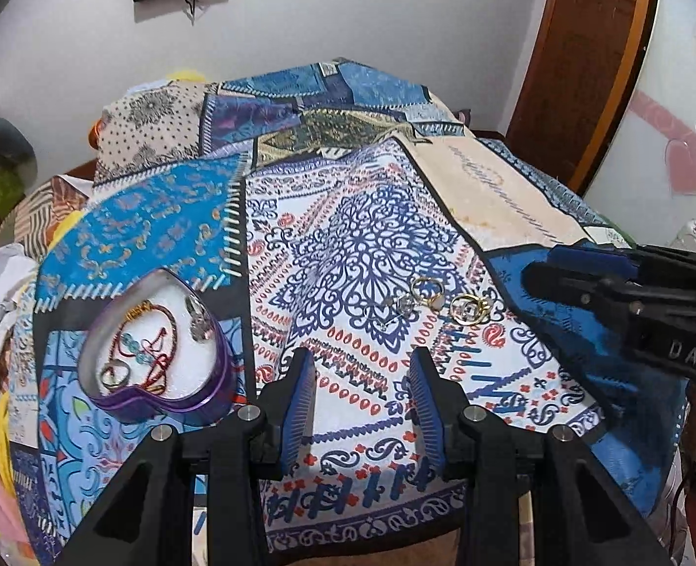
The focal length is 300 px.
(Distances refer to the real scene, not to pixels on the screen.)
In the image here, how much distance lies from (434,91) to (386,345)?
1881 mm

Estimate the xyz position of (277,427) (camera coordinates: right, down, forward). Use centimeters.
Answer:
(-2.0, 4.0, 7.6)

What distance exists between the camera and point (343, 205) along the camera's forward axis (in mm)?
243

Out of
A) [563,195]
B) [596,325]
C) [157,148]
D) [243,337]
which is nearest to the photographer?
[596,325]

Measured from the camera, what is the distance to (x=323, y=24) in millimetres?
1019

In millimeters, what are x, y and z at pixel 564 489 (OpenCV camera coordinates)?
(48, 47, 43)

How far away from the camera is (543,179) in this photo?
0.322 m

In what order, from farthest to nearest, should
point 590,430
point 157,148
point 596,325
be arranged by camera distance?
1. point 157,148
2. point 596,325
3. point 590,430

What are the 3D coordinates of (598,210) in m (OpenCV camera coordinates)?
(1.035, -0.303, 0.905)

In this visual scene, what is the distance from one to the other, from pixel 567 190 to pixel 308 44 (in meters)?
1.348

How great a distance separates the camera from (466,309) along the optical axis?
0.523 ft

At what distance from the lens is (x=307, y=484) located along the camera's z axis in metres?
0.096

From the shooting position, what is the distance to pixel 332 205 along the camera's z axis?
0.248 metres

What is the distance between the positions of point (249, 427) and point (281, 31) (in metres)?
1.509

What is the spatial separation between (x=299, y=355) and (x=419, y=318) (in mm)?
71

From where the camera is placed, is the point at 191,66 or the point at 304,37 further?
the point at 304,37

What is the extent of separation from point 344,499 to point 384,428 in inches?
1.36

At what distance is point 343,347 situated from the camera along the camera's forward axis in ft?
0.469

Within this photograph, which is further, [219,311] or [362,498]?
[219,311]

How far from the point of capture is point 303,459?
104mm

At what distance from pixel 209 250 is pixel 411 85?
0.692m

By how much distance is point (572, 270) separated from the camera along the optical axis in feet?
0.366

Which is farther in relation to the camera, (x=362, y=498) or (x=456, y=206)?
(x=456, y=206)
